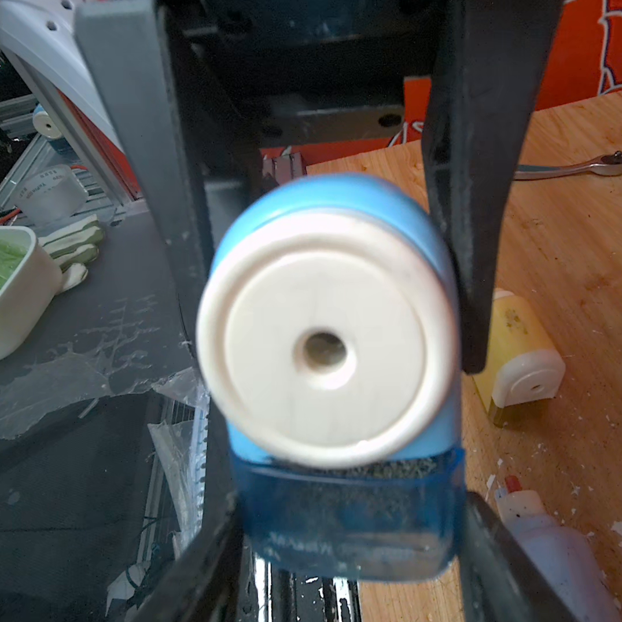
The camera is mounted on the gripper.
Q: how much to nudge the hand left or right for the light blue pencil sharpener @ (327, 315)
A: 0.5 cm to the left
